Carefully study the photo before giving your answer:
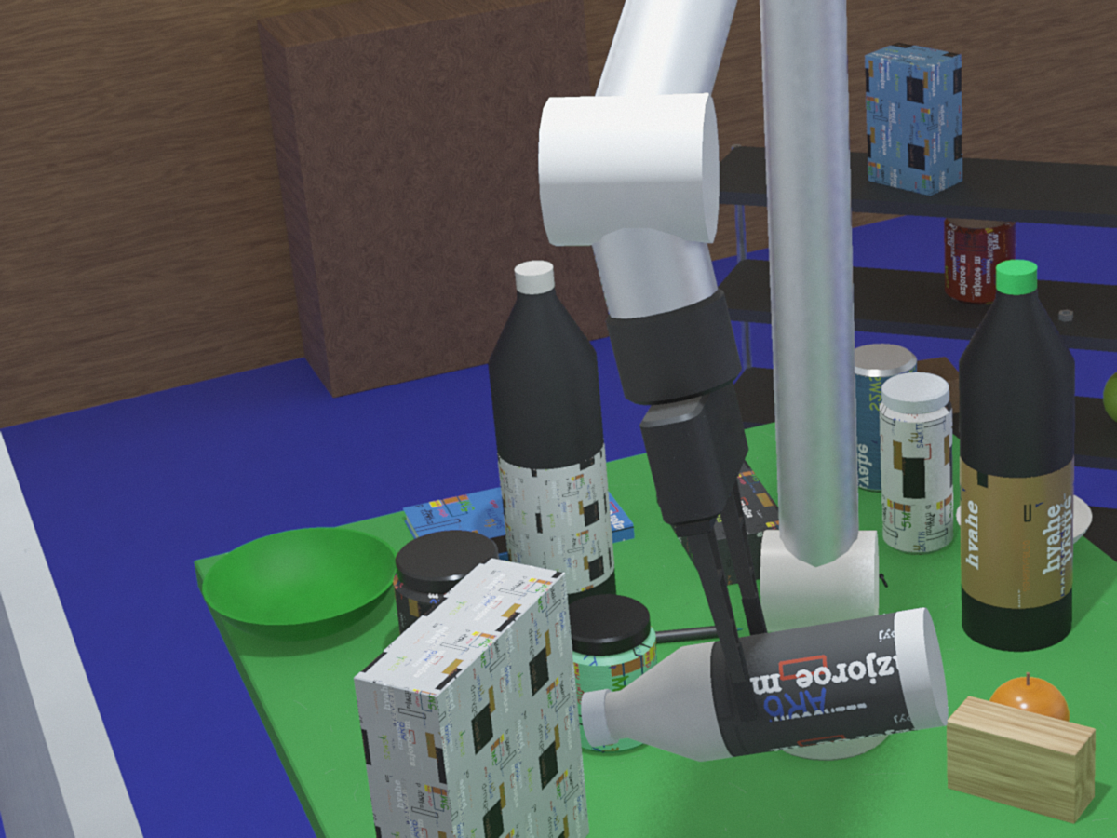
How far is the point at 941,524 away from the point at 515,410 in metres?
0.400

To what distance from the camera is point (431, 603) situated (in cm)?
182.2

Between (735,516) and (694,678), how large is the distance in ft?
0.303

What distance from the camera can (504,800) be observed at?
155.4cm

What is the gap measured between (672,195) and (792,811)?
0.667 meters

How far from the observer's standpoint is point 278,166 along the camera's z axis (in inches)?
175.15

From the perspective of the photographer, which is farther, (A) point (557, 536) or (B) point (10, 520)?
(A) point (557, 536)

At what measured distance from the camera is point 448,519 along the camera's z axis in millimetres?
2108

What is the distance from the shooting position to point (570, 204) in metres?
1.166

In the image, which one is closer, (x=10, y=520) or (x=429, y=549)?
(x=10, y=520)

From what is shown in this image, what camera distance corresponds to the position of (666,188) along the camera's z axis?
1154 mm

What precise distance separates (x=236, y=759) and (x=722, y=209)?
1978 millimetres

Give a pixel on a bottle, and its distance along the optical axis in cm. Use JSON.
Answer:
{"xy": [787, 688], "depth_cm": 122.5}

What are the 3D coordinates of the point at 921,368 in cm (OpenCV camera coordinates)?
(47.5, -6.6, 305.1)

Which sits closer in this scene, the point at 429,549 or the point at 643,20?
the point at 643,20

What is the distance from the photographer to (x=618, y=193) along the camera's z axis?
1.159 meters

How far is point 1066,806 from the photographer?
163.6 cm

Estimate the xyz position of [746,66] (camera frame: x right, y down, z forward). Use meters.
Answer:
(0.387, -0.724, 4.788)
